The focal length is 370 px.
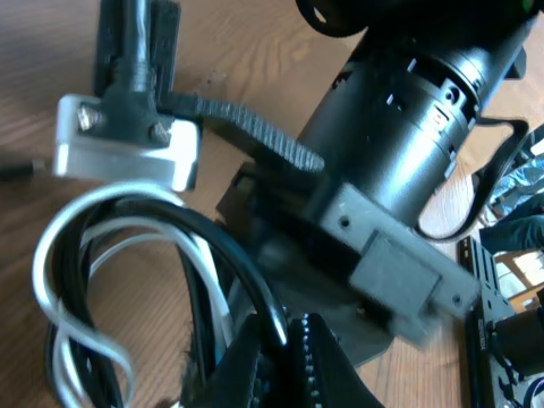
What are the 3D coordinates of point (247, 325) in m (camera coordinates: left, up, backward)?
(0.005, -0.028, -0.084)

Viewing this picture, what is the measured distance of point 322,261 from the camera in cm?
12.1

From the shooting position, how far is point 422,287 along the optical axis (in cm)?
10.7

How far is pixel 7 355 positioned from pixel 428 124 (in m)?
0.22

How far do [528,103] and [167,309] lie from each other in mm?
875

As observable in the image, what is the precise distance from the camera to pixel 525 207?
181.3cm

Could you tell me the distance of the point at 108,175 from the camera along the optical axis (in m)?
0.10

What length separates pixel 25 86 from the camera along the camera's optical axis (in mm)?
286

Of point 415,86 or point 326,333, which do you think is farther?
point 415,86

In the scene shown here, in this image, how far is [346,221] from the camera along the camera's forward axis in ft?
0.36

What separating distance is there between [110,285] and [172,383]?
73mm

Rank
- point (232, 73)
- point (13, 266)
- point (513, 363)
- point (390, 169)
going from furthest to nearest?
1. point (232, 73)
2. point (513, 363)
3. point (13, 266)
4. point (390, 169)

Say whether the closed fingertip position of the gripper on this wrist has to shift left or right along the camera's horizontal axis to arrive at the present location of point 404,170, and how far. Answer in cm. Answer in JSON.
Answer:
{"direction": "right", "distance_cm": 4.1}

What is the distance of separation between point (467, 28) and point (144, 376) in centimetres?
23.6

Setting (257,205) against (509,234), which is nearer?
(257,205)

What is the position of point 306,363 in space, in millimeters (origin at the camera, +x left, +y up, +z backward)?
(-7, -32, -73)

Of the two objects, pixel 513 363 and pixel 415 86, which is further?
pixel 513 363

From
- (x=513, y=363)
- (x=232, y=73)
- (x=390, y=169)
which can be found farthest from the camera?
(x=232, y=73)

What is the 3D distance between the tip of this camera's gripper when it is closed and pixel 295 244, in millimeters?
35

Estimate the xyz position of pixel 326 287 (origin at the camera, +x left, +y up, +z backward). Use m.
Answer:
(-0.019, -0.028, -0.123)

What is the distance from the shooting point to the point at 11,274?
21.0 centimetres

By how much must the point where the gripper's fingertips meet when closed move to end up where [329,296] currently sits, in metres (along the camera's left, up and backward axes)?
(-0.017, 0.003, -0.028)

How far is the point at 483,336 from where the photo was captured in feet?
1.37

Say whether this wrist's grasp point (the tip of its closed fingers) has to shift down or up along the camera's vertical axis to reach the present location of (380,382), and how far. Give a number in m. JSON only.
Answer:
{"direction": "down", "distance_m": 0.125}

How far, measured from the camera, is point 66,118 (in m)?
0.10

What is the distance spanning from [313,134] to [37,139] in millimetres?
223

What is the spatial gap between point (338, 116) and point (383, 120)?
0.02 m
